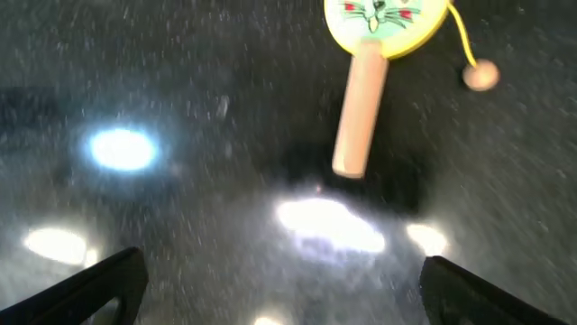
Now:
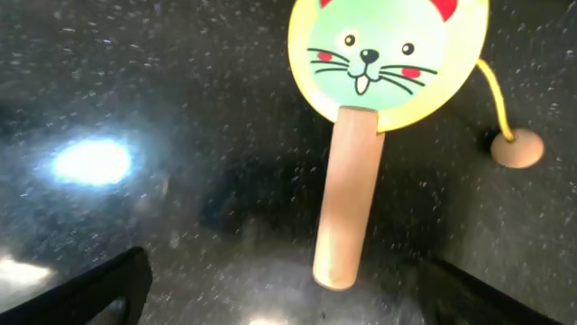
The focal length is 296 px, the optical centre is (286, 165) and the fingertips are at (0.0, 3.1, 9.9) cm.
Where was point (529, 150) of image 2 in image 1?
[489, 74]
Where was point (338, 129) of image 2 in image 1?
[356, 58]
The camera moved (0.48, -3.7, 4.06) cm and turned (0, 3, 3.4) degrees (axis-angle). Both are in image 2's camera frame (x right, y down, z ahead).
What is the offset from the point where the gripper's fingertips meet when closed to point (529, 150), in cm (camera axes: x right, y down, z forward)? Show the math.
In image 1: (489, 74)
Lens distortion: small
Without the rotation = (489, 74) rotated by (0, -3, -3.4) degrees = (462, 66)
Disparity in y = 66 - 150 = -84 px
Pixels from centre = 66 - 165 = -99 px
Depth = (focal length * move down - pixels from centre * move ahead) / disparity = (296 * (-3.7) - (-99) * 4.06) / (-84) = (-1095.2 - (-401.94)) / (-84) = -693.26 / (-84) = 8.3 cm
Right of the camera = (x - centre x) * depth / focal length = (529 - 286) * 8.3 / 296 = 6.8 cm
Down from the camera = (y - centre y) * depth / focal length = (150 - 165) * 8.3 / 296 = -0.4 cm
Offset = (right, down, depth) - fingertips = (6.8, -0.4, 8.3) - (0.0, 3.1, 9.9) = (6.8, -3.5, -1.6) cm
Would the fingertips close on that exact spot? no
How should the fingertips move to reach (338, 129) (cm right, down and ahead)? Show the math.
In image 1: (356, 58)
Lens distortion: small
Without the rotation = (356, 58) rotated by (0, -3, -3.4) degrees = (333, 56)
Disparity in y = 56 - 129 = -73 px
Pixels from centre = 56 - 165 = -109 px
Depth = (focal length * move down - pixels from centre * move ahead) / disparity = (296 * (-3.7) - (-109) * 4.06) / (-73) = (-1095.2 - (-442.54)) / (-73) = -652.66 / (-73) = 8.9 cm
Right of the camera = (x - centre x) * depth / focal length = (338 - 286) * 8.9 / 296 = 1.6 cm
Down from the camera = (y - centre y) * depth / focal length = (129 - 165) * 8.9 / 296 = -1.1 cm
Offset = (right, down, depth) - fingertips = (1.6, -1.1, 8.9) - (0.0, 3.1, 9.9) = (1.6, -4.2, -1.0) cm
Would the fingertips close on that exact spot? no
